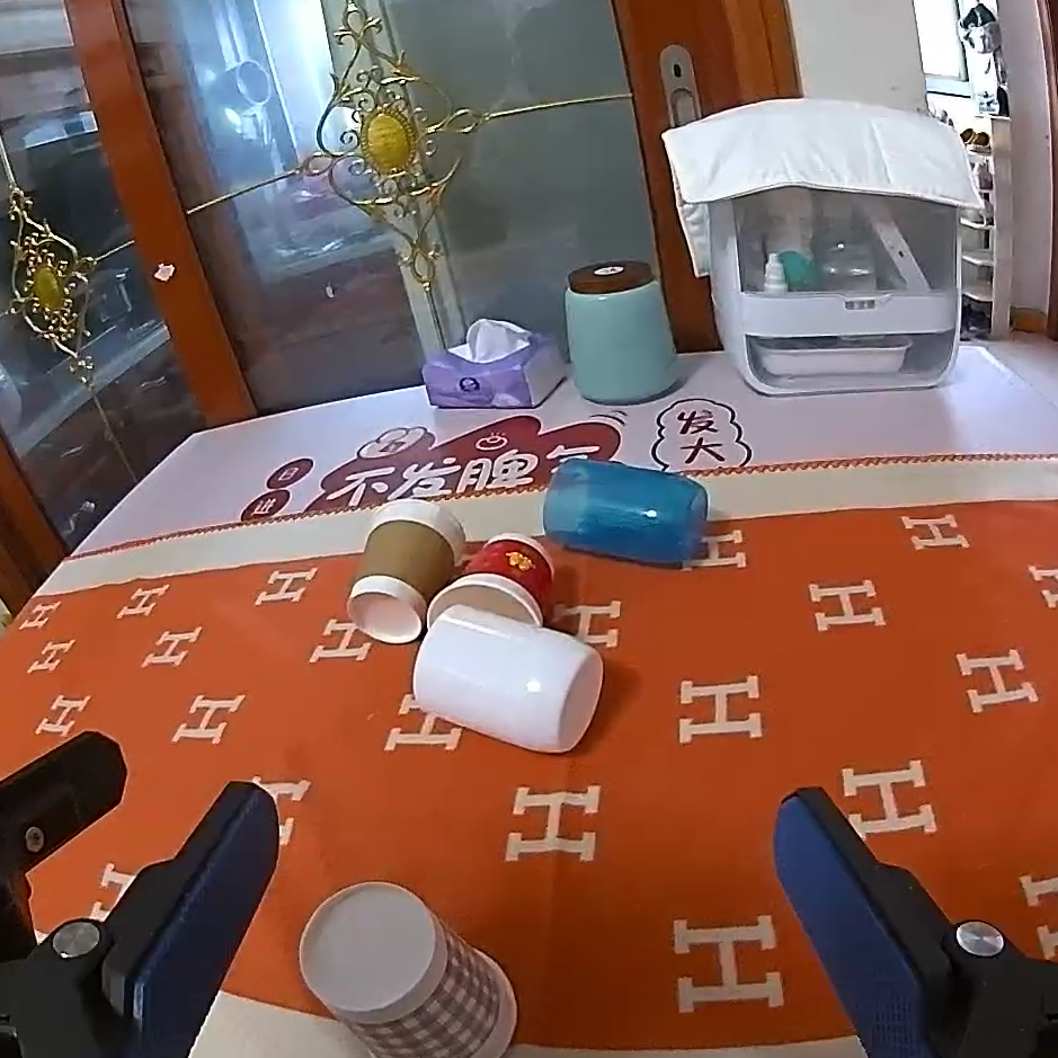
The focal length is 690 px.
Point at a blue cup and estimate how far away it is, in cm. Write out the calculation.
Pixel: (611, 509)
Edge pixels: (547, 496), (705, 528)
Apparent span = √((705 - 547)² + (528 - 496)²) = 161 px
Real span ≈ 11.3 cm
Depth = focal length × real span / apparent span = 690 × 11.3 / 161 = 48.4 cm
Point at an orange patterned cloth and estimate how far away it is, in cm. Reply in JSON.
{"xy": [1037, 713], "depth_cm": 31.9}
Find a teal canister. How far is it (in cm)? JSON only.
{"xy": [618, 327], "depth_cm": 65.2}
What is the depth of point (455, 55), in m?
0.617
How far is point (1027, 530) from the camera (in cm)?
43.3
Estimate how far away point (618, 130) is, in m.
0.666
